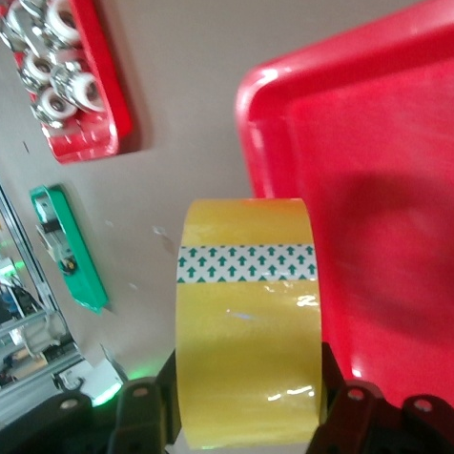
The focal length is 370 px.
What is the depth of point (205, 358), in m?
0.125
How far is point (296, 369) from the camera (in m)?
0.127
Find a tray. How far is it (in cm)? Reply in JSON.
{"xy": [432, 187], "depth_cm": 20.7}
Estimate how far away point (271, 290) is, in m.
0.131
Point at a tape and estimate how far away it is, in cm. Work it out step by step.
Position in the image: (246, 321)
Edge pixels: (175, 324), (319, 324)
Size in the image = 319 - 175 = 144 px
Real size ≈ 5.0 cm
Depth = focal length · real size / size in the image = 370 · 5.0 / 144 = 12.8 cm
